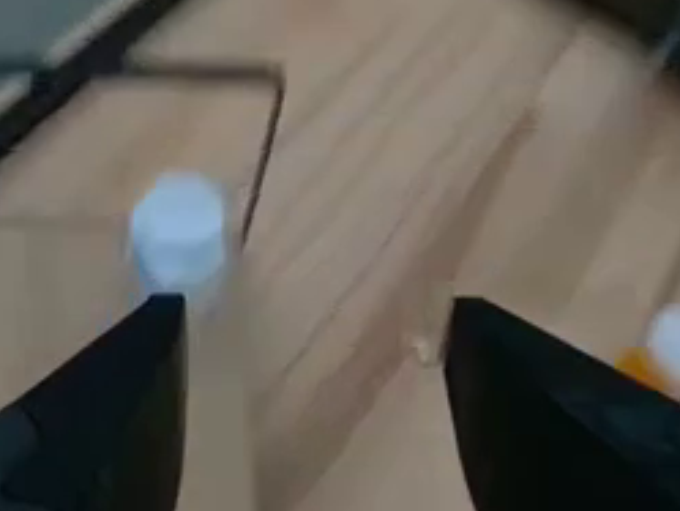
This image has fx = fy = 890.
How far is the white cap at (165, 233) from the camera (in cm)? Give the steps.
Real size: about 4.4 cm
Edges: (129, 233), (225, 233)
Size in pixels = 225 - 129 = 96 px
Depth = focal length * real size / size in pixels = 890 * 4.4 / 96 = 40.8 cm
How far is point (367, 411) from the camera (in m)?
0.504
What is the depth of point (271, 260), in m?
0.550
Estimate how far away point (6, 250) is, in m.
0.482
